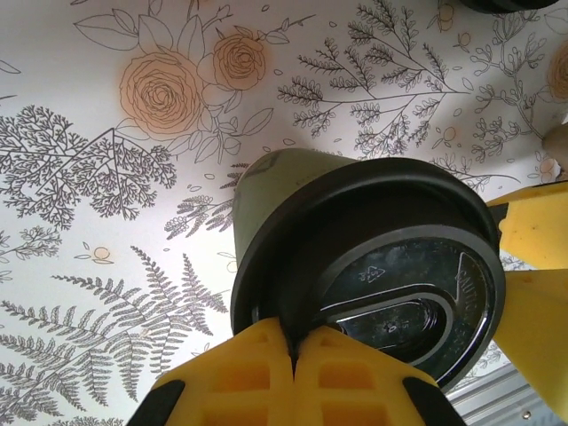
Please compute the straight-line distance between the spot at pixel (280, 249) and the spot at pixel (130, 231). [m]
About 0.126 metres
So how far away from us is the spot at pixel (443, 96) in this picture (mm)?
About 211 millimetres
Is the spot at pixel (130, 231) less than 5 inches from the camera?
No
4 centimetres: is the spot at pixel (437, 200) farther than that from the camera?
Yes
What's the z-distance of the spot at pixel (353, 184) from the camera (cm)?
About 8.8 centimetres
